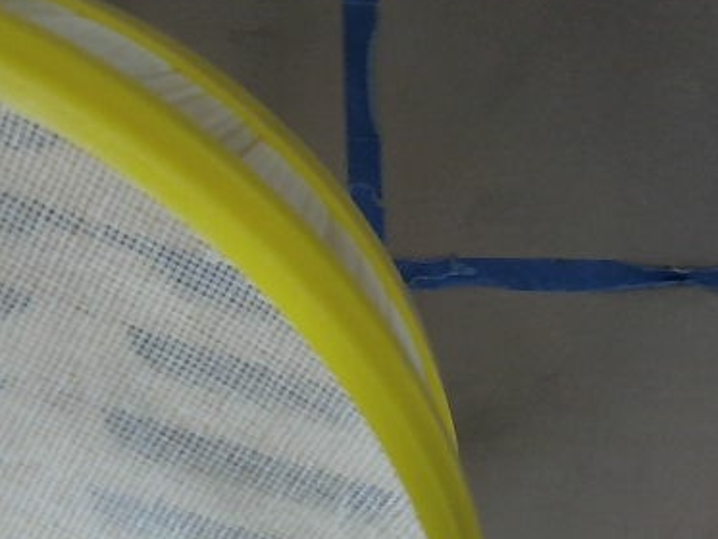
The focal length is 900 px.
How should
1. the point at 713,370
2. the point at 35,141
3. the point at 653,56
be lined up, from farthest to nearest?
the point at 713,370 → the point at 653,56 → the point at 35,141

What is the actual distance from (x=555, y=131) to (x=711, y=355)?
0.271 feet

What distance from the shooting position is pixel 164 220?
0.471 ft

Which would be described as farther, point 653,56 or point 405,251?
point 405,251

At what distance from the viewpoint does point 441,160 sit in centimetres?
25.9

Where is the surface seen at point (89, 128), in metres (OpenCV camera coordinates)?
(-0.031, -0.016, 0.107)

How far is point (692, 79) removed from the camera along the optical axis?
24.4 centimetres

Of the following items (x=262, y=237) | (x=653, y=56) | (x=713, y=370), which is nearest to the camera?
(x=262, y=237)

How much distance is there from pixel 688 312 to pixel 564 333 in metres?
0.036

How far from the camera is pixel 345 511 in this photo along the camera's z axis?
0.508 ft

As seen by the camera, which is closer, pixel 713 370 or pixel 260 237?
pixel 260 237

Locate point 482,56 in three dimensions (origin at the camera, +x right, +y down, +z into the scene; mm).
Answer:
(34, -59, 250)

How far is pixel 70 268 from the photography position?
14.8 centimetres

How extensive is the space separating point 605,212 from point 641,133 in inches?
0.95

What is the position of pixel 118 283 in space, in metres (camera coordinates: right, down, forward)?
(-0.039, 0.002, 0.148)

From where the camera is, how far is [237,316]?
0.147 meters

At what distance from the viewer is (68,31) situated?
4.55 inches

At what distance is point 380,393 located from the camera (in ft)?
0.382

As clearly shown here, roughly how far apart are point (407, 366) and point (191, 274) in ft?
0.146

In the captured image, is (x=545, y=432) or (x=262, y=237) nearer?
(x=262, y=237)

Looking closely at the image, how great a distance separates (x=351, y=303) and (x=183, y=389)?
0.165 ft

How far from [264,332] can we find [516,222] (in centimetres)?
13.1

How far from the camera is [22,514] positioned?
0.534ft
